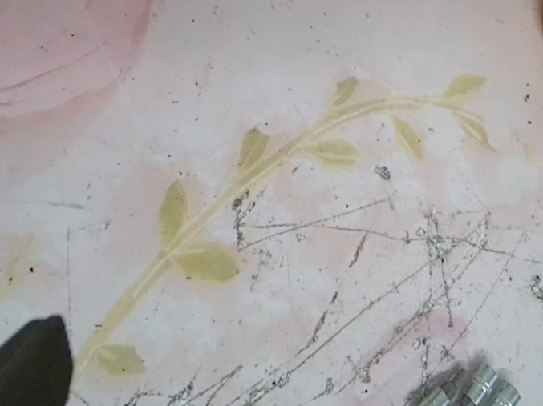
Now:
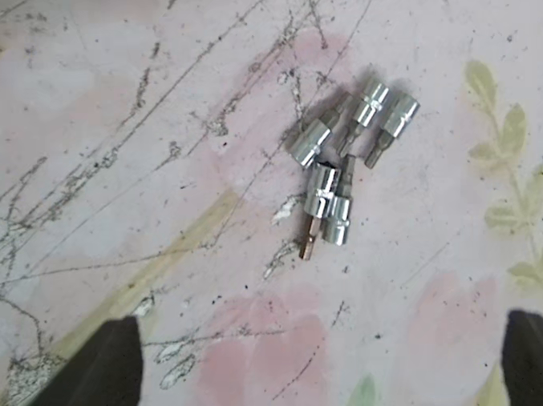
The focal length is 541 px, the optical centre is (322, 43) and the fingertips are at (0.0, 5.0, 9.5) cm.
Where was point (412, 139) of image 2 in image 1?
out of view
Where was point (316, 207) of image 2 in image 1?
out of view
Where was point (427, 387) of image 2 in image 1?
out of view
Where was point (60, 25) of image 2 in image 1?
[278, 262]
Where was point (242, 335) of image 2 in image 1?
out of view
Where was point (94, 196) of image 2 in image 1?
out of view
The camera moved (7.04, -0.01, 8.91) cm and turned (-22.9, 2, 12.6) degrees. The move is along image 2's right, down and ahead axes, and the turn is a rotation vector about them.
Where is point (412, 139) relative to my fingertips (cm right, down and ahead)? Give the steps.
Same point in image 1: out of view, so can't triangulate
Depth by eye ≈ 24.0 cm
Right of the camera ≈ 4.0 cm
Down from the camera ≈ 4.0 cm
Offset = (right, down, depth) − fingertips = (4.0, 4.0, 24.0) − (0.0, 5.0, 9.5) = (4.0, -1.0, 14.5) cm
Would closing now pinch that exact spot? no
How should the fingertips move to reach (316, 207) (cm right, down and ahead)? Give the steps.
Same point in image 1: out of view, so can't triangulate
Depth by eye ≈ 21.6 cm
Right of the camera ≈ -0.2 cm
Down from the camera ≈ 6.1 cm
Offset = (right, down, depth) − fingertips = (-0.2, 6.1, 21.6) − (0.0, 5.0, 9.5) = (-0.2, 1.1, 12.1) cm
Would closing now pinch that exact spot? no
